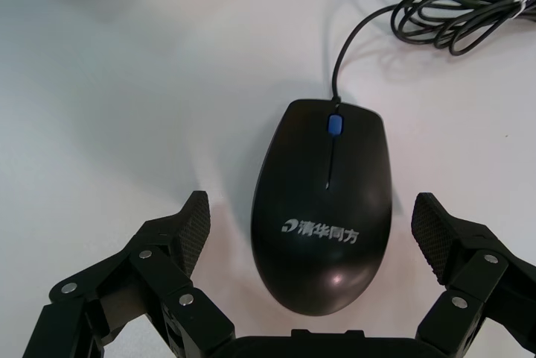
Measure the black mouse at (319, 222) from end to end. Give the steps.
True size: about 10.3 cm
Opposite edges: (307, 314), (337, 102)
Size in pixels = sqrt((337 - 307)^2 + (314 - 102)^2) = 214 px
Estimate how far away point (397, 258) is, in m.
0.17
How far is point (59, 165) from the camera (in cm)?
17.7
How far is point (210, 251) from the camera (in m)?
0.16
